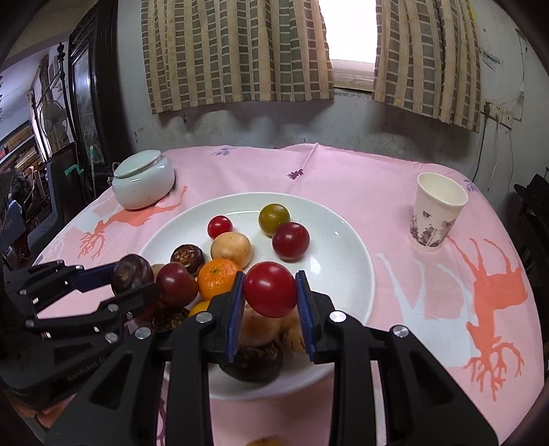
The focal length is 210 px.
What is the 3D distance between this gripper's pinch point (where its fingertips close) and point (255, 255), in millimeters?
115

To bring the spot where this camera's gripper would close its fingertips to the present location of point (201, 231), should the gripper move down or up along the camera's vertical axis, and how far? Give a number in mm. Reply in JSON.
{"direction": "up", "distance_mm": 27}

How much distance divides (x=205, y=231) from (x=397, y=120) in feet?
2.738

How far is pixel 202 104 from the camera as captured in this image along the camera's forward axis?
0.854 meters

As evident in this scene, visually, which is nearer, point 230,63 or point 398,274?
point 398,274

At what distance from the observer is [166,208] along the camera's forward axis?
0.341 meters

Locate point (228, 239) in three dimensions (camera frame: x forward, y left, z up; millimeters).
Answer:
(219, 46, -16)

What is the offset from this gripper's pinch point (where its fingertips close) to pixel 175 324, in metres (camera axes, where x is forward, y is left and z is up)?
(0.022, 0.083, -0.048)

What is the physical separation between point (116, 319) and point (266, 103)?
93.2 centimetres

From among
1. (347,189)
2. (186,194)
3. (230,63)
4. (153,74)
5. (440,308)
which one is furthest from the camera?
(153,74)

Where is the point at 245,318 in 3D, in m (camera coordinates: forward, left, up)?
(0.129, 0.018, -0.062)

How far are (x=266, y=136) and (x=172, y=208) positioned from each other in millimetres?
702

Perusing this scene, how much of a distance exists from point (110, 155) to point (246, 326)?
1.440m

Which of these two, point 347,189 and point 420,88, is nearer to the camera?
point 347,189

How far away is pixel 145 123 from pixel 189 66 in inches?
21.45

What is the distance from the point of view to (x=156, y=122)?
1024mm

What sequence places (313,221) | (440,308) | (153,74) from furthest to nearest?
(153,74), (313,221), (440,308)

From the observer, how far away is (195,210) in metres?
0.277

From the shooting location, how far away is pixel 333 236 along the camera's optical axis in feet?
0.770

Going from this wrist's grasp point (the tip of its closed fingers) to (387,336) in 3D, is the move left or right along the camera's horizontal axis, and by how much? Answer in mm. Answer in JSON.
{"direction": "right", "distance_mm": 43}

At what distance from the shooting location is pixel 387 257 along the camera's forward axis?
220mm

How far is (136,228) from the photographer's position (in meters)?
0.302

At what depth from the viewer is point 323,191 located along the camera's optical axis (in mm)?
322

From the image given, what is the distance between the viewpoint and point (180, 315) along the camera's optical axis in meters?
0.160

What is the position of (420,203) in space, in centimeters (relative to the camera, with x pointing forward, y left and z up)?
(19.9, -17.2, 2.4)

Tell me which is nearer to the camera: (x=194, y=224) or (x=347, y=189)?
(x=194, y=224)

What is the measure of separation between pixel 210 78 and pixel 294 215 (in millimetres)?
880
